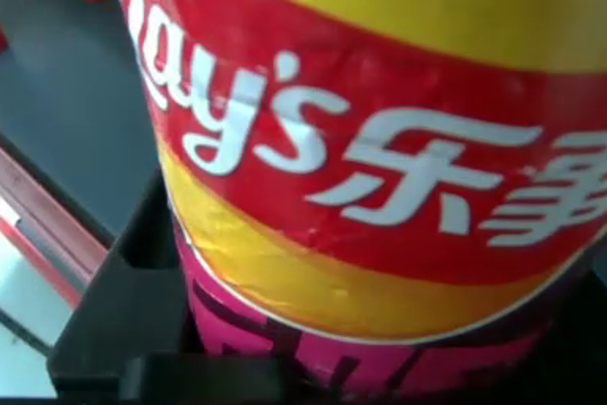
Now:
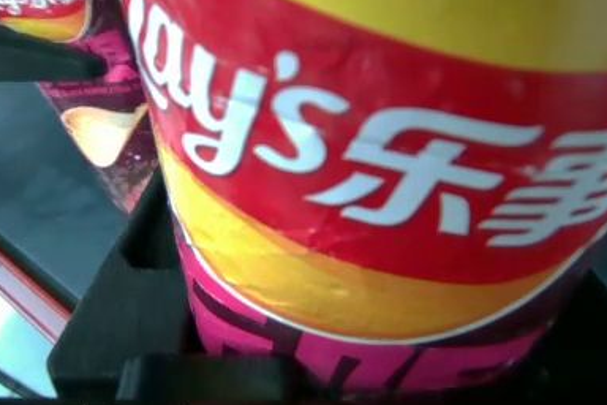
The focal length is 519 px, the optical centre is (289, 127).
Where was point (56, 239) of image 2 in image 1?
[98, 185]
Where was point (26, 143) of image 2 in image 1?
[72, 92]
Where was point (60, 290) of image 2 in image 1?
[101, 232]
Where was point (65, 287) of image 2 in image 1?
[106, 229]
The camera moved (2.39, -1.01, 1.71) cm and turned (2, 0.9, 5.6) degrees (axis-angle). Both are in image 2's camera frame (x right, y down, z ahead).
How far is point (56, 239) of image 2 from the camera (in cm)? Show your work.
Match in image 1: (98, 185)
Lens distortion: small
Without the rotation = (98, 185) rotated by (-2, -0.9, -5.6) degrees = (95, 223)
Disparity in x = 95 - 56 = 39 px
Pixels from centre = 95 - 289 = -194 px
Depth = (focal length * move right - pixels from centre * move ahead) / disparity = (519 * 2.39 - (-194) * 1.71) / 39 = (1240.41 - (-331.74)) / 39 = 1572.15 / 39 = 40.3 cm
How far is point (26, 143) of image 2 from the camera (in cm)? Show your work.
Match in image 1: (72, 92)
Lens distortion: small
Without the rotation = (72, 92) rotated by (-2, -0.9, -5.6) degrees = (61, 132)
Disparity in x = 61 - 26 = 35 px
Pixels from centre = 61 - 289 = -228 px
Depth = (focal length * move right - pixels from centre * move ahead) / disparity = (519 * 2.39 - (-228) * 1.71) / 35 = (1240.41 - (-389.88)) / 35 = 1630.29 / 35 = 46.6 cm
